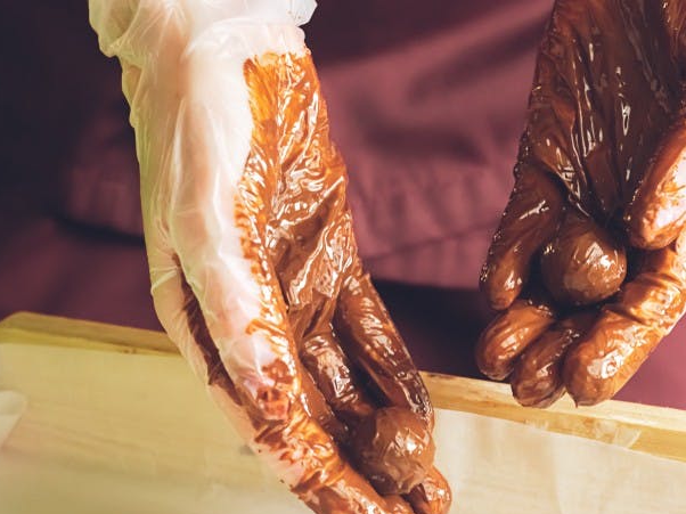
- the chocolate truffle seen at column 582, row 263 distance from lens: 63 cm.
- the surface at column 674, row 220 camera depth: 62 cm.
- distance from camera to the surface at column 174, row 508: 68 cm.
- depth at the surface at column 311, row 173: 67 cm.
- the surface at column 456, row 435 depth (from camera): 67 cm.
